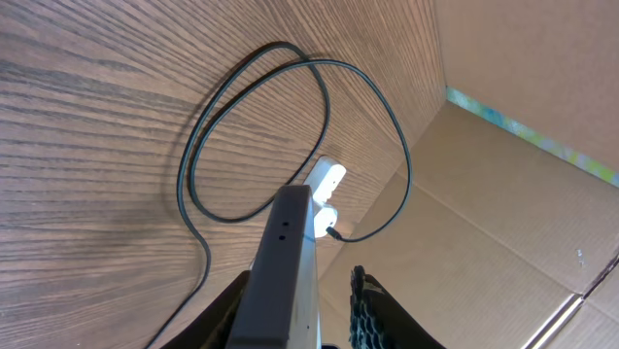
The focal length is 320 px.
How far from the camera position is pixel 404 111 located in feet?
1.909

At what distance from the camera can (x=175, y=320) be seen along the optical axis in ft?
1.316

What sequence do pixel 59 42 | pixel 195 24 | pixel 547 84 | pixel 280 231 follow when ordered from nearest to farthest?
pixel 280 231 → pixel 59 42 → pixel 195 24 → pixel 547 84

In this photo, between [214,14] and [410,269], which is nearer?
[214,14]

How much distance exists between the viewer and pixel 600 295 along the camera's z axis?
1.917 ft

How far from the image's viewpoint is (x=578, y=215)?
0.612 m

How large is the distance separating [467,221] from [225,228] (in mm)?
561

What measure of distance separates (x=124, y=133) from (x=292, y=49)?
0.152 m

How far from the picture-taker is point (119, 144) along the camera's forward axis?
0.692 feet

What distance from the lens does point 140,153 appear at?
0.742ft

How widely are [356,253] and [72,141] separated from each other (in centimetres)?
70.8

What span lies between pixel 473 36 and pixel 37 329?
590 millimetres

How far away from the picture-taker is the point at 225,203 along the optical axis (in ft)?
1.109

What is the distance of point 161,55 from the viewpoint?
198mm

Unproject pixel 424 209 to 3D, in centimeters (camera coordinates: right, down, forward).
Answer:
(27.2, 8.3, 74.5)

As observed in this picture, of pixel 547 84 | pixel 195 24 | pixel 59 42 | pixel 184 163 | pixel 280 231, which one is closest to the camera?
pixel 280 231

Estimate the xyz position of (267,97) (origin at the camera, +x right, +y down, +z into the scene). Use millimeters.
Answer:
(-38, -71, 291)

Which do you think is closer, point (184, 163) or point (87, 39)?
point (87, 39)

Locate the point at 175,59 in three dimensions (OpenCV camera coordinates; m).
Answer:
(-0.087, -0.075, 0.206)

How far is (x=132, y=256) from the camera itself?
0.916 feet

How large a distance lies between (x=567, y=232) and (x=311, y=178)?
0.551 metres

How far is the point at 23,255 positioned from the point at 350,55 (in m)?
0.330

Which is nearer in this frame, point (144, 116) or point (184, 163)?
point (144, 116)
